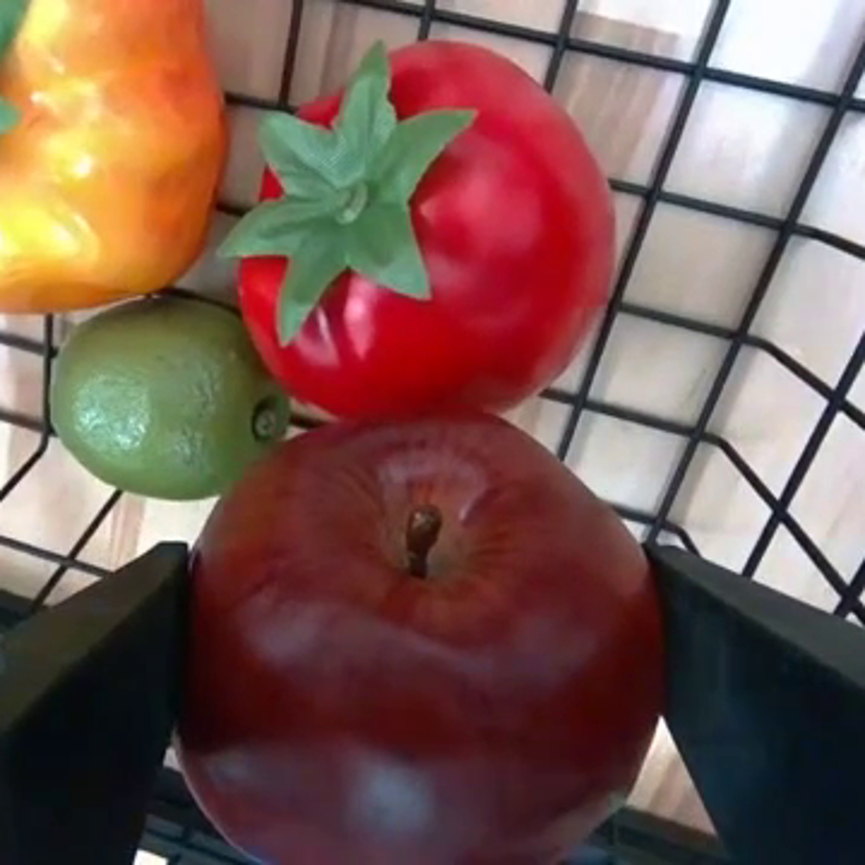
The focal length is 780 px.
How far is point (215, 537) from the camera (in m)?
0.100
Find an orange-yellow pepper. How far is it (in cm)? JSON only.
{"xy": [85, 183], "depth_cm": 13.3}
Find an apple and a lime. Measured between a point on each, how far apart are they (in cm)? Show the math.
Apple: pixel (426, 683), depth ≈ 8.1 cm
Lime: pixel (171, 407), depth ≈ 16.5 cm
Gap across the image ≈ 5.6 cm
Depth gap = 16.5 − 8.1 = 8.4 cm
Distance = √(gap across the image² + depth gap²) = √(5.6² + 8.4²) = 10.1 cm
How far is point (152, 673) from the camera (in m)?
0.089
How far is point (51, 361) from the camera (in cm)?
22.0
